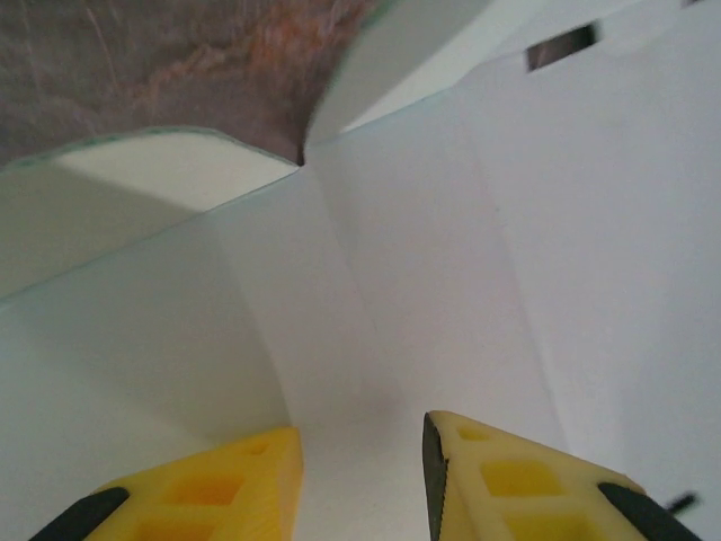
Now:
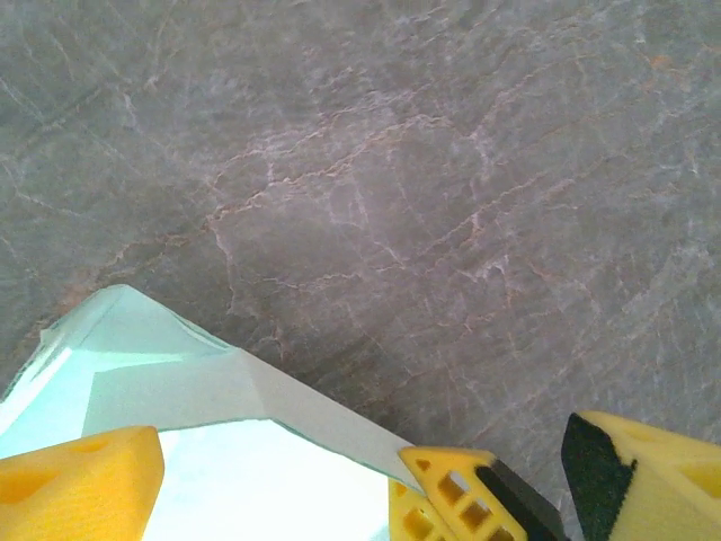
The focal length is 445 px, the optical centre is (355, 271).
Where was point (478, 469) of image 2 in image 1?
moved
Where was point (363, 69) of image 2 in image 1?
out of view
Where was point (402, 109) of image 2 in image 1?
out of view
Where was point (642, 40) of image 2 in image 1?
out of view
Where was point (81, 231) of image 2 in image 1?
out of view
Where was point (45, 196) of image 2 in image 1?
out of view
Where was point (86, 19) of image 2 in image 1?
out of view
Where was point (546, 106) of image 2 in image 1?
out of view
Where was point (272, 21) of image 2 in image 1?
out of view
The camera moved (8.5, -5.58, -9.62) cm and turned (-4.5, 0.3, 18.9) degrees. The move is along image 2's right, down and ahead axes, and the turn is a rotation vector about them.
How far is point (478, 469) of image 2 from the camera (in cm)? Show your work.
Match in image 1: it moved, so can't triangulate
Depth by eye ≈ 16.2 cm
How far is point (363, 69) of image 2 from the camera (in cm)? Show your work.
Match in image 1: out of view, so can't triangulate
Depth by eye ≈ 21.4 cm
